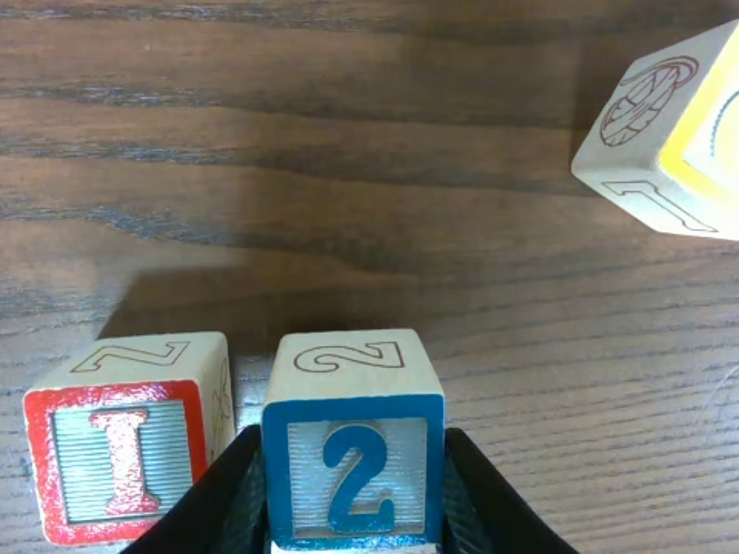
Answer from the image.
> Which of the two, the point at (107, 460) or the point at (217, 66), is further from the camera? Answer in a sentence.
Comparing how far the point at (107, 460) and the point at (217, 66) are from the camera, the farther is the point at (217, 66).
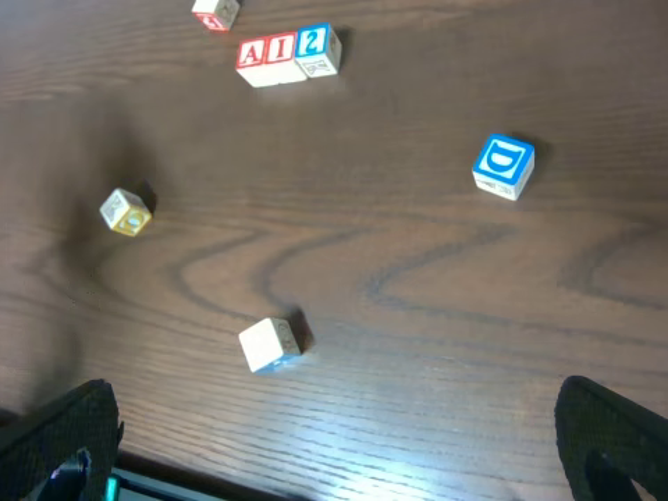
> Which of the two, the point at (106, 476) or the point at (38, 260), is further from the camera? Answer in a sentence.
Comparing how far the point at (106, 476) and the point at (38, 260) are from the camera, the farther is the point at (38, 260).
